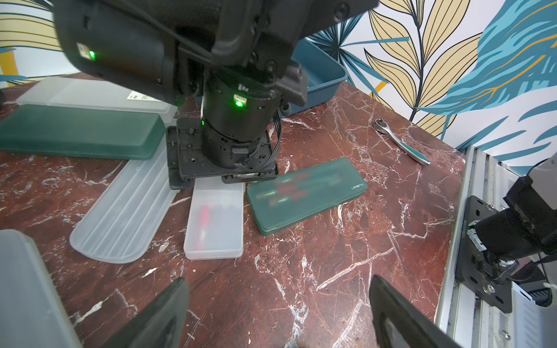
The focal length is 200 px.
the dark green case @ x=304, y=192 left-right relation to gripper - right
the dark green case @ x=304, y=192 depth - 30 centimeters
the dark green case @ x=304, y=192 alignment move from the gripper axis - right 4 centimeters, down 7 centimeters
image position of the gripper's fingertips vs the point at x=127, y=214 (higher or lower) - lower
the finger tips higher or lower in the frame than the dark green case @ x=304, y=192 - lower
